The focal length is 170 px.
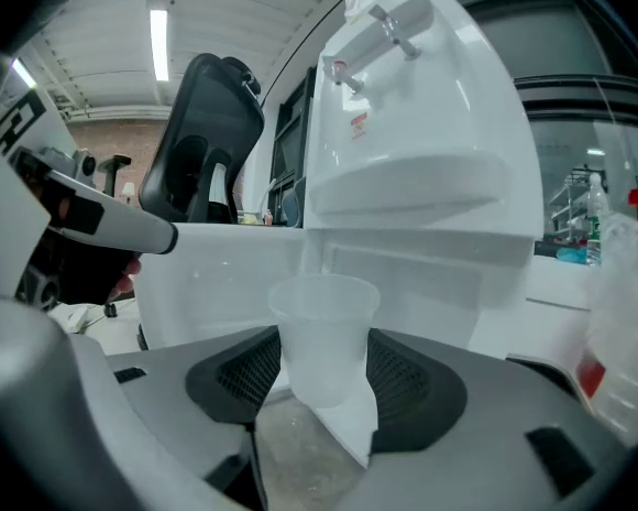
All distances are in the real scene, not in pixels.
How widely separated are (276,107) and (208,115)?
2.723 metres

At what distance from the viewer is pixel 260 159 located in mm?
2298

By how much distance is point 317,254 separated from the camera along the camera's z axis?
1.007 feet

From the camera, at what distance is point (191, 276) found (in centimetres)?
23.0

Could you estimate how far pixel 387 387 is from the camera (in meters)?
0.068

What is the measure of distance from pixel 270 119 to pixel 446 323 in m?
3.279

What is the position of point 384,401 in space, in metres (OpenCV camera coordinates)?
(0.033, 0.077, 0.067)

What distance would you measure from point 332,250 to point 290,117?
3.102 metres

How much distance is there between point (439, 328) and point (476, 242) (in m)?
0.103

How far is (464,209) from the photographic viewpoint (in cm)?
9.1

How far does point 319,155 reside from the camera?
26.1cm

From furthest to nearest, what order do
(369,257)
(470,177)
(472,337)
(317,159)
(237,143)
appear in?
(237,143) > (317,159) > (369,257) > (472,337) > (470,177)

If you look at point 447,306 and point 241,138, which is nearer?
point 447,306

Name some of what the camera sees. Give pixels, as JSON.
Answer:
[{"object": "clear plastic cup", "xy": [320, 343]}]

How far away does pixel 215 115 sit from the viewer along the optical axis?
0.469 meters

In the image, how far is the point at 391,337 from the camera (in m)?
0.075

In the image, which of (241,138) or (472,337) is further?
(241,138)

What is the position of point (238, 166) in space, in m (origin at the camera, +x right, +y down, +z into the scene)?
(-0.406, -0.437, 0.723)
